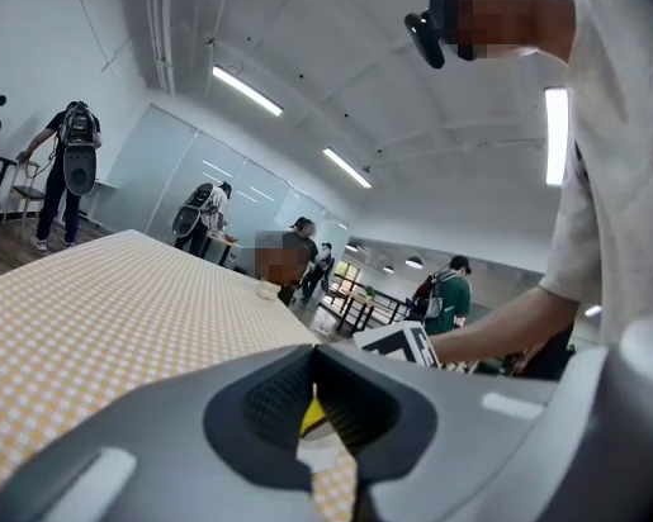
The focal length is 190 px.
**Question:** Tell me the distance from the camera to the spot at pixel column 419, row 247. I need it in metres.
**Answer:** 3.88 meters.

**Question:** Tell me the distance from the camera to the spot at pixel column 373, row 271. I need it in metres.
**Answer:** 6.24 meters.

**Question:** Tell me the distance from the camera to the spot at pixel column 247, row 248. I need it in metres.
**Answer:** 3.58 meters.

**Question:** Tell me the distance from the camera to the spot at pixel column 455, row 241. I need it in metres.
**Answer:** 3.30 meters.

**Question:** Tell me the distance from the camera to the spot at pixel column 410, row 147. I need it in metres.
**Answer:** 3.30 meters.

